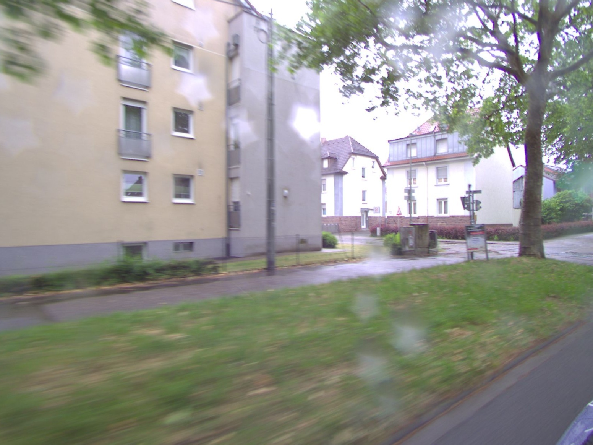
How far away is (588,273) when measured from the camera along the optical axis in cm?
859

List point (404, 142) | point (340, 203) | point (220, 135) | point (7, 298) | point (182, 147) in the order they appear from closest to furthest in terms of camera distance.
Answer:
point (7, 298)
point (182, 147)
point (220, 135)
point (404, 142)
point (340, 203)

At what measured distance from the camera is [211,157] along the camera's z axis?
16975 millimetres

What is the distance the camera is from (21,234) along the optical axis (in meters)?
12.5

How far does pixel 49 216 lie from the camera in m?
13.0

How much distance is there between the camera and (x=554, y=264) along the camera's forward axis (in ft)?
35.2

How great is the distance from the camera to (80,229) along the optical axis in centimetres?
1363

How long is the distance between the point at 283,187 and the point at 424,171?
24.5m

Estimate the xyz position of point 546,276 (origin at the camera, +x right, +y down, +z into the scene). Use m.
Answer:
(5.74, 1.19, 8.71)

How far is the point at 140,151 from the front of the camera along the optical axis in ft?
49.0

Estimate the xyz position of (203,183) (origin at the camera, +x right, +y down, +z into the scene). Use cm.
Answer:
(-411, -167, 1676)

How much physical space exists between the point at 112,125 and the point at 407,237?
42.7ft

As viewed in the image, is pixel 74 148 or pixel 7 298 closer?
pixel 7 298

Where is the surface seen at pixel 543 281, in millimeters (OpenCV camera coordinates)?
(5179, 1186, 7982)

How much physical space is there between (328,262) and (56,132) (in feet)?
34.7

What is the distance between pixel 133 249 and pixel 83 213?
2.25 meters

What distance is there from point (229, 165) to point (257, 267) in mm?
6612

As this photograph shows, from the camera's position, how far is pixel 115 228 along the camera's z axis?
1437 centimetres

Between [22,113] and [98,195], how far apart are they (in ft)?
11.2

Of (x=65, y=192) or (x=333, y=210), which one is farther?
(x=333, y=210)

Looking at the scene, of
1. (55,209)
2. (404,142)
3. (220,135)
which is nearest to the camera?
(55,209)

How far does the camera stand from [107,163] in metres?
14.2
